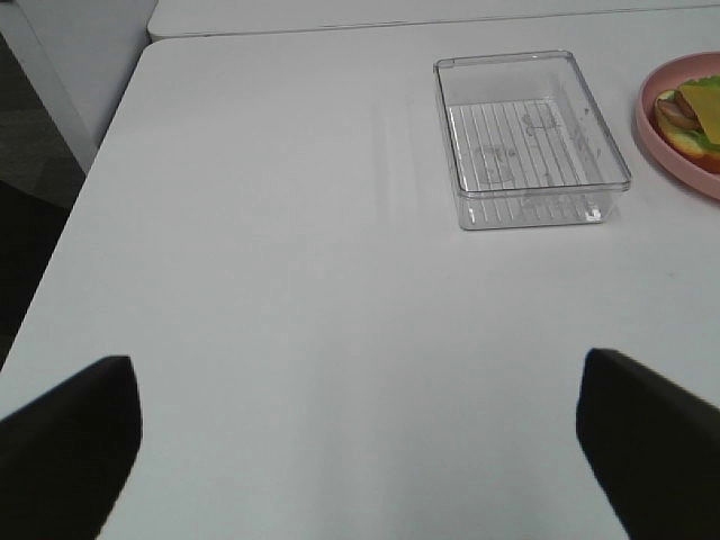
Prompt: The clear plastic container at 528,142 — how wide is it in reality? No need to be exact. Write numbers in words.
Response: one hundred thirty-four millimetres

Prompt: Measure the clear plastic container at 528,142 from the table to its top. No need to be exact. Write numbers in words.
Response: forty-eight millimetres

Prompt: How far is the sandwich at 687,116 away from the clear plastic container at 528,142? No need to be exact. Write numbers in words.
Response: one hundred thirty-three millimetres

